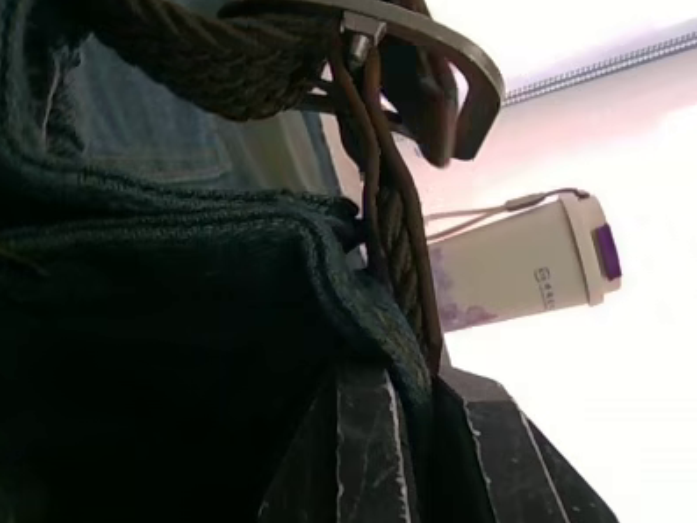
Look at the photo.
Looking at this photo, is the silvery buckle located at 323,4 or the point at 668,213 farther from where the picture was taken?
point at 668,213
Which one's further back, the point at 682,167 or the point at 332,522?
point at 682,167
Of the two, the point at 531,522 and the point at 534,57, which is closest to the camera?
point at 531,522
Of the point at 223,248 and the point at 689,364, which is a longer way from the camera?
point at 689,364
